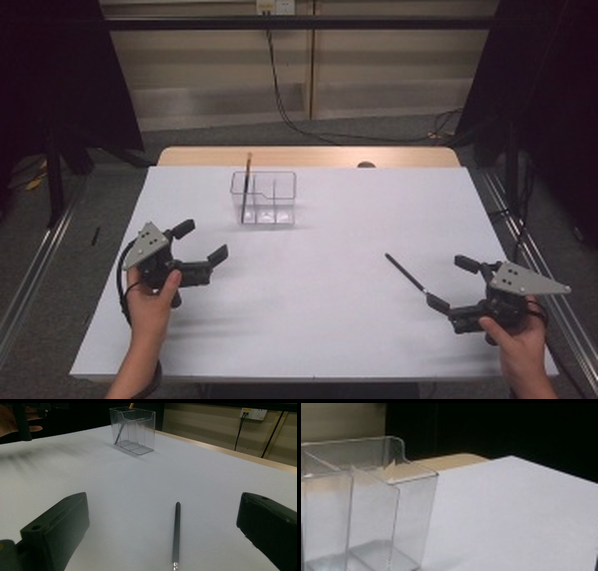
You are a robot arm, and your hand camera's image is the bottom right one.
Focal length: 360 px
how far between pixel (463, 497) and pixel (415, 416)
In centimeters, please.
113.9 cm
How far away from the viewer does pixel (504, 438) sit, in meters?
1.495 m
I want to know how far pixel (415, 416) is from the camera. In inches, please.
61.6 in
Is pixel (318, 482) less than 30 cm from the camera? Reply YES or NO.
YES
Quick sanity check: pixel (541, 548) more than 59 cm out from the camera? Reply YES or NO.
NO
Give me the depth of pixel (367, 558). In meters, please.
0.247 m
